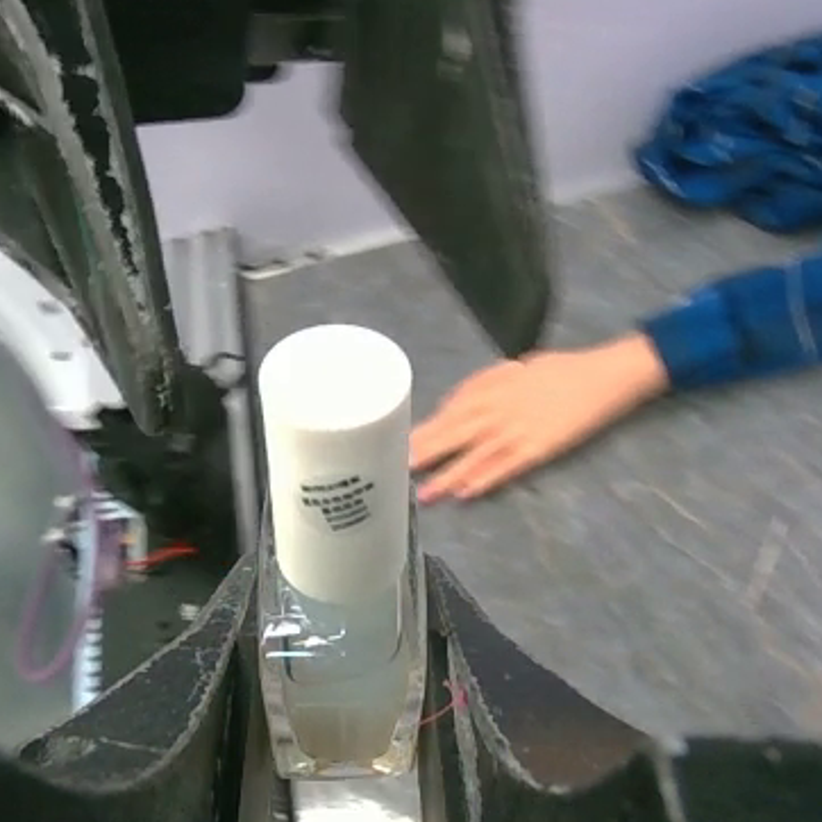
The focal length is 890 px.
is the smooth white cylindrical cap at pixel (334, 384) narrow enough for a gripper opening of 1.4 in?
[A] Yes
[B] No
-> A
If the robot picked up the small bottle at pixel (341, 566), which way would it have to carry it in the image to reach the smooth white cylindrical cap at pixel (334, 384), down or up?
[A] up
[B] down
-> A
